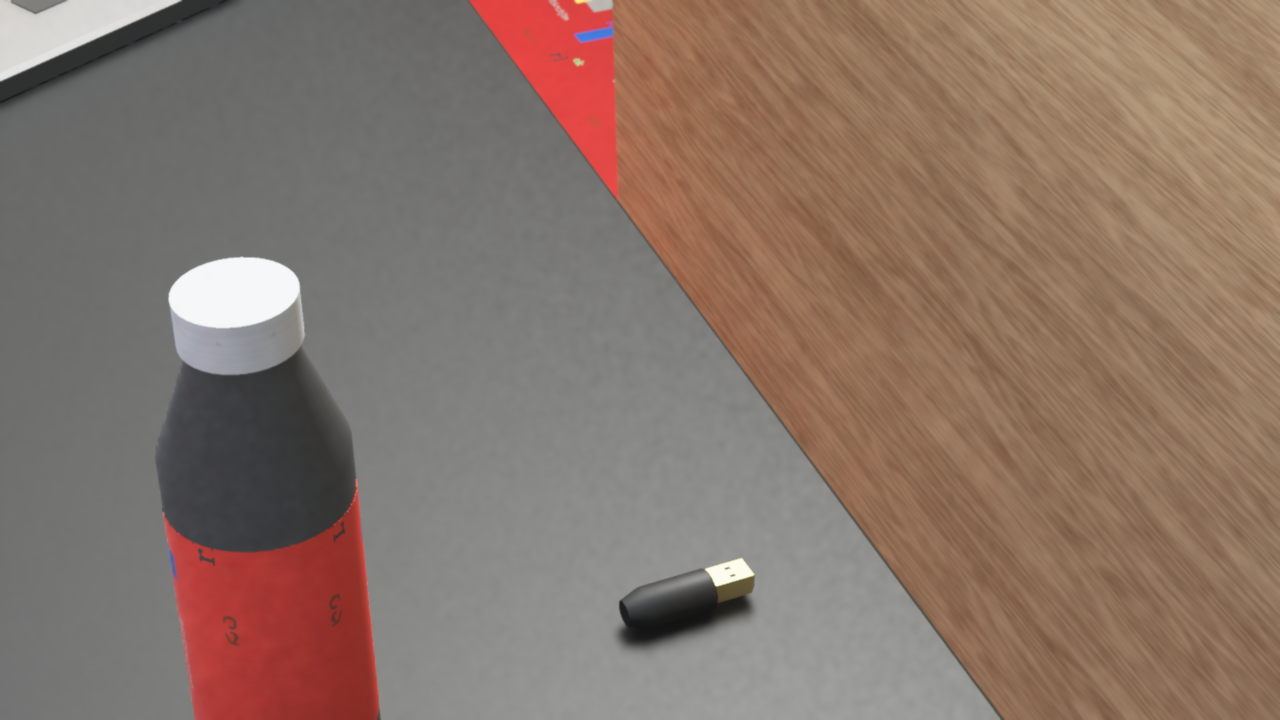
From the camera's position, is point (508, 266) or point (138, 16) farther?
point (138, 16)

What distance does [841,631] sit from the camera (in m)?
0.73

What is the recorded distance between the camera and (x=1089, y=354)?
3.705ft

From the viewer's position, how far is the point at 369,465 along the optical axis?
2.609 ft

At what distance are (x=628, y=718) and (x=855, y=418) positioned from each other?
724 mm

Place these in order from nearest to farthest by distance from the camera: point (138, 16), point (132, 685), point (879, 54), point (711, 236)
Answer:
point (132, 685) < point (138, 16) < point (879, 54) < point (711, 236)

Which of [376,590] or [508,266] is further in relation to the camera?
[508,266]

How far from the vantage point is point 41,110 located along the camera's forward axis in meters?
0.99

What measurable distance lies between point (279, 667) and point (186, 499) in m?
0.05

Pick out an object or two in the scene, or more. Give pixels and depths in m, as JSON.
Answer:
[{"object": "bottle", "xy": [262, 508], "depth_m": 0.616}]

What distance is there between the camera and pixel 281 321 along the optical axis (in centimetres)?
60.3

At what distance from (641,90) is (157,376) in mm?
831

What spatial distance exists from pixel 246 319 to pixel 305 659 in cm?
9.4

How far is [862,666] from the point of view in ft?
2.34

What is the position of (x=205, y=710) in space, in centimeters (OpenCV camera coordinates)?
(-10.9, 8.8, 66.0)

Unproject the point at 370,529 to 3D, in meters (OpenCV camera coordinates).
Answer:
(-0.079, 0.050, 0.769)

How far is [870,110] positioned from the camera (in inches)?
51.11

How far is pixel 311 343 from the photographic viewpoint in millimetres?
851
